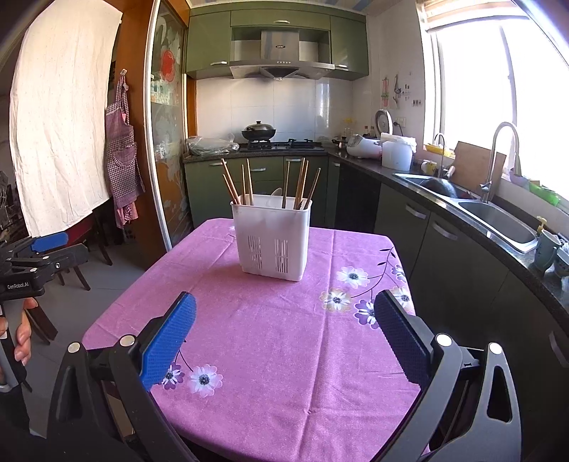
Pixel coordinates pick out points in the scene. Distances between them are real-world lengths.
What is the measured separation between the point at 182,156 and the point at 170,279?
1.659 meters

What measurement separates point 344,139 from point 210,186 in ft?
4.502

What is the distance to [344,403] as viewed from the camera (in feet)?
0.694

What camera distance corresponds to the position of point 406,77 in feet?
3.987

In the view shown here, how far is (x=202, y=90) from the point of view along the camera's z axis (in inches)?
72.54

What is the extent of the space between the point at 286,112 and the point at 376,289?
86.65 inches

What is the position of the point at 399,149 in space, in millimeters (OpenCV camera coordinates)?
(712, -519, 1124)

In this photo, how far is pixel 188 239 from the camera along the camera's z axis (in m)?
0.596

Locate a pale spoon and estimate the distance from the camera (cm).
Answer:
(274, 198), 42.5 cm

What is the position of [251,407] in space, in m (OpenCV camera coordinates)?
(-0.039, 0.219, 0.212)

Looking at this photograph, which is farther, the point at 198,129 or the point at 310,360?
the point at 198,129

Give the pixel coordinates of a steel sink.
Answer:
(498, 220)

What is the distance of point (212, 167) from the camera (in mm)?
1755

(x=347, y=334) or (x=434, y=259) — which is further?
(x=434, y=259)

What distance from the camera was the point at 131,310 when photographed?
34.1cm

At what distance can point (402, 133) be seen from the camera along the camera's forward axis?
1469 millimetres

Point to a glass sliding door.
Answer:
[166,160]

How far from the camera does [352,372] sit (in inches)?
9.97

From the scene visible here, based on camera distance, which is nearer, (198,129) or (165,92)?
(165,92)

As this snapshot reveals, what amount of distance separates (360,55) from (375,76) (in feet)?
0.899
